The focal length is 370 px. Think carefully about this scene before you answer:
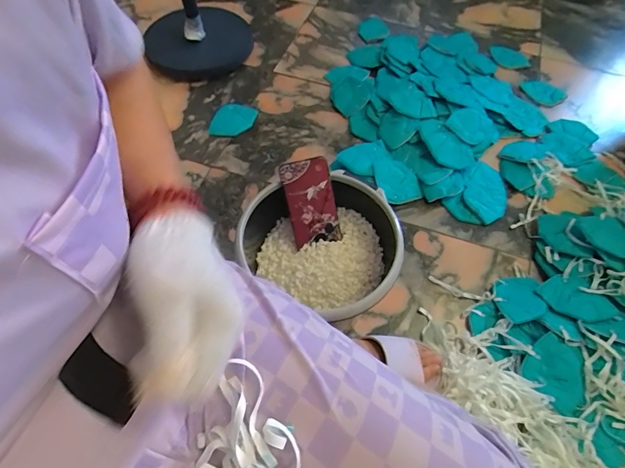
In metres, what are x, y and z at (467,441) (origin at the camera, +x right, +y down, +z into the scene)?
(0.123, 0.164, 0.295)

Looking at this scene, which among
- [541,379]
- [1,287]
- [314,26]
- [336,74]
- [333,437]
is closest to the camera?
[1,287]

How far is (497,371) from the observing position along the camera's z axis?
0.661 metres

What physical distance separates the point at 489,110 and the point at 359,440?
1.005 metres

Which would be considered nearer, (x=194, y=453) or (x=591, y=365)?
(x=194, y=453)

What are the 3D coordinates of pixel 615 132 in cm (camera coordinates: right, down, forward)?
(87.0, -29.1, 102.5)

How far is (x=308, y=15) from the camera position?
1.313 meters

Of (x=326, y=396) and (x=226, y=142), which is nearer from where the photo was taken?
(x=326, y=396)

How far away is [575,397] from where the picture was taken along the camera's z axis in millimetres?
660

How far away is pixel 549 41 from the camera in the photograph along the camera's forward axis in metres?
1.160

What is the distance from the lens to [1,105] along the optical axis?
6.20 inches

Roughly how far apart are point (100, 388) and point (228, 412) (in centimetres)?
10.5

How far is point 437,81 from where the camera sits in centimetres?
104.4

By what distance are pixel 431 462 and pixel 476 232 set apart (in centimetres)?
67.8

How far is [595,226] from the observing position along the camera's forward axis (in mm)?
785

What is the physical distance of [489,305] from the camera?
2.489 ft

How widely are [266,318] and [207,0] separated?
1347mm

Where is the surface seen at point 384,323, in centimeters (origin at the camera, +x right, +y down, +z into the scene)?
(14.7, 18.2, 76.0)

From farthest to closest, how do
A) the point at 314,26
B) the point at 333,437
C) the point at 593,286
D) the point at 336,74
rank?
the point at 314,26, the point at 336,74, the point at 593,286, the point at 333,437

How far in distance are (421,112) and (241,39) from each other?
24.17 inches

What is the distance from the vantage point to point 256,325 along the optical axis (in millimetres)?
345

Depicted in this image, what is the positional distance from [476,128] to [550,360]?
0.580 meters

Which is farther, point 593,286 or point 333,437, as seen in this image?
point 593,286
